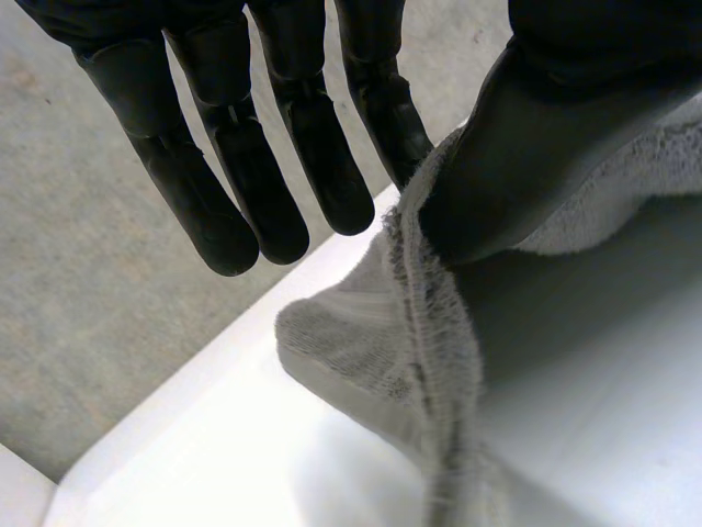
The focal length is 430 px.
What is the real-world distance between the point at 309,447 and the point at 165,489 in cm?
16.7

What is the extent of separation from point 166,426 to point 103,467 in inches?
3.96

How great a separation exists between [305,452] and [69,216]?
1.533 feet

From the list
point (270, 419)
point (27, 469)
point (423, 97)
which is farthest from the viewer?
point (423, 97)

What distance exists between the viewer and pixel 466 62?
2.629 ft

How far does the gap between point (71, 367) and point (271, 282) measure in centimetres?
29.0

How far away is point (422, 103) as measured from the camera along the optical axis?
0.768 metres

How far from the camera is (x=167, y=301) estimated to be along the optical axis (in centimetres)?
61.3

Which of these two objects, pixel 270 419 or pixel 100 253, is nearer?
pixel 270 419

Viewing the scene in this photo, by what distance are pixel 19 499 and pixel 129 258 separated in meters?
0.300

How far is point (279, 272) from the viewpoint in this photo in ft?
2.222

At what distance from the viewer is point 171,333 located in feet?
2.030

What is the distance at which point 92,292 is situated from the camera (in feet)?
1.878

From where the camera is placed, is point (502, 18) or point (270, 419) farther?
point (502, 18)

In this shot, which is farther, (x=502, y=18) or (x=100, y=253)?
(x=502, y=18)

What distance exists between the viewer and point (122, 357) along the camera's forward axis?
0.593 meters

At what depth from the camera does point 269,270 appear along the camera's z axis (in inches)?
26.45

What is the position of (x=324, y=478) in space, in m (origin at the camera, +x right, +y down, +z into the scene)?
(-0.017, 0.129, 0.262)

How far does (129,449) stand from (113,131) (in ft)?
1.323

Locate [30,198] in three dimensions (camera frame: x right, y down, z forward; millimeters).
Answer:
(-404, -87, 535)

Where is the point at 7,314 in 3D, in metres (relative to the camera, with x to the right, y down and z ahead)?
(-0.432, 0.059, 0.534)

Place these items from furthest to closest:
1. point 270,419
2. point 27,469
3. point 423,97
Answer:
point 423,97 > point 27,469 > point 270,419

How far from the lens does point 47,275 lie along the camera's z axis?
549 mm
